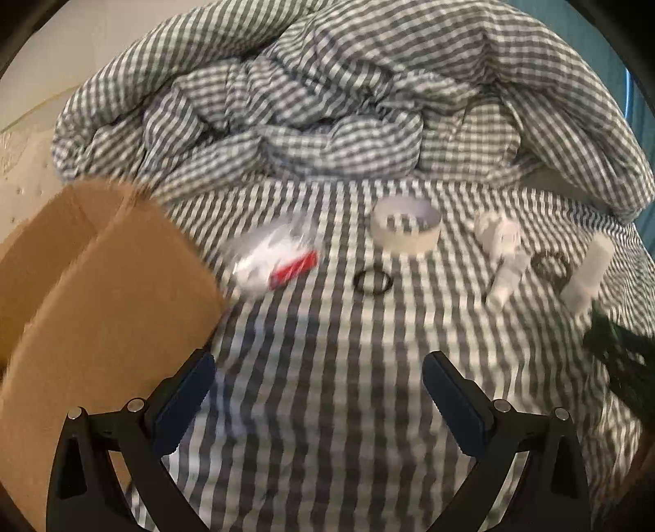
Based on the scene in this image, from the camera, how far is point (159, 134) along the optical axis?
306 millimetres

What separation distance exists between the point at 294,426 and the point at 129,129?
480mm

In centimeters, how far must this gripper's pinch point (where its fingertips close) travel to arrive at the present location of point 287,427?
7.3

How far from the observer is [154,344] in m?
0.129

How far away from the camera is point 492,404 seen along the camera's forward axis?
6.1 centimetres

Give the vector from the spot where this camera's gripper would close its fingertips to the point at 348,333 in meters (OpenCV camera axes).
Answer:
(0.025, 0.010, 0.075)

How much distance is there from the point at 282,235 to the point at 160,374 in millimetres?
161

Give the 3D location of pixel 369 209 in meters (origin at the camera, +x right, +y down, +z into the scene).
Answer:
(0.066, -0.093, 0.316)

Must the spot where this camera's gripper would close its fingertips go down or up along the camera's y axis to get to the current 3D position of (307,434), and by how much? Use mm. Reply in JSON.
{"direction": "down", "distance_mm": 71}

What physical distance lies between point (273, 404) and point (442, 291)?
0.181 meters

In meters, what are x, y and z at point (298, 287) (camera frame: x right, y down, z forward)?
(-0.019, 0.007, 0.244)

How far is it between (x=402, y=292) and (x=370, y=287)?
31mm

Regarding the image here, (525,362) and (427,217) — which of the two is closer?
(525,362)

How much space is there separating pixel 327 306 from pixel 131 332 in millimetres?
161

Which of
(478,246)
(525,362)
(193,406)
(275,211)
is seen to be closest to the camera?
(193,406)

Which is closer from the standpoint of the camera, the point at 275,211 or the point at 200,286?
the point at 200,286

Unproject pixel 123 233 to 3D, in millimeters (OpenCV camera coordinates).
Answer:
(-109, -26, 107)

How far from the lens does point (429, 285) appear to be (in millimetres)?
229

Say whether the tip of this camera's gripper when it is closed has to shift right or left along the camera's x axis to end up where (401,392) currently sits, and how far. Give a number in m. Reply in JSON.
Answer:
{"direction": "right", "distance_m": 0.062}

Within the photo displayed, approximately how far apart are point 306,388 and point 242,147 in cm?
35.4

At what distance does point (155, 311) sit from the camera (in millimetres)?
130

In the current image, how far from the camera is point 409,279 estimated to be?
0.776 feet

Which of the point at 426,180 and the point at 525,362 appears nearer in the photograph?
the point at 525,362

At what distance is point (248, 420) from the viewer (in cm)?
15.9

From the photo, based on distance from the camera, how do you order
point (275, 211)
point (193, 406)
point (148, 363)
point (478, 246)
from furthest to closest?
point (275, 211) → point (478, 246) → point (148, 363) → point (193, 406)

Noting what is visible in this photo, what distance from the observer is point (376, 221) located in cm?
26.3

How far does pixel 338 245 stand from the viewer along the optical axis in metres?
0.278
